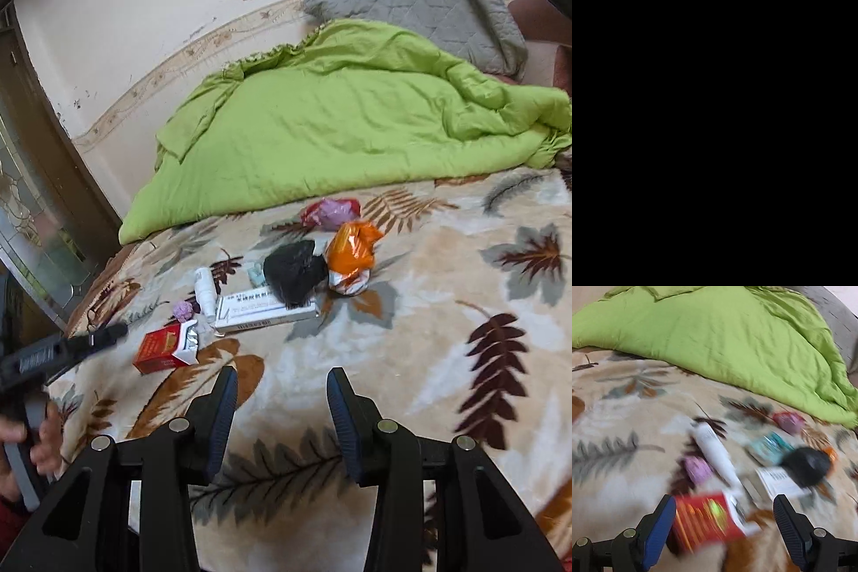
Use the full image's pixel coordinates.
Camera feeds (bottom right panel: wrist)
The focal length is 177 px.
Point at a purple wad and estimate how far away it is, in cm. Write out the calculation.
Position in the image: (698, 471)
Edge pixels: (688, 455), (706, 481)
Size in pixels = sqrt((706 - 688)**2 + (481 - 455)**2) = 32 px
Physical size ~ 3.8 cm
Depth = focal length * physical size / size in pixels = 177 * 3.8 / 32 = 21.0 cm
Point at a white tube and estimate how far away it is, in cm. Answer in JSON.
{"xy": [715, 455], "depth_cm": 23.0}
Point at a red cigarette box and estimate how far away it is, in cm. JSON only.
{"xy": [706, 521], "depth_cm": 16.0}
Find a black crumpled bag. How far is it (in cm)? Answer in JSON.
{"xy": [807, 464], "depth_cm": 24.2}
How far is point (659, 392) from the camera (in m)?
0.30
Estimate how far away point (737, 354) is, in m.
0.42
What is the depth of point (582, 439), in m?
0.18
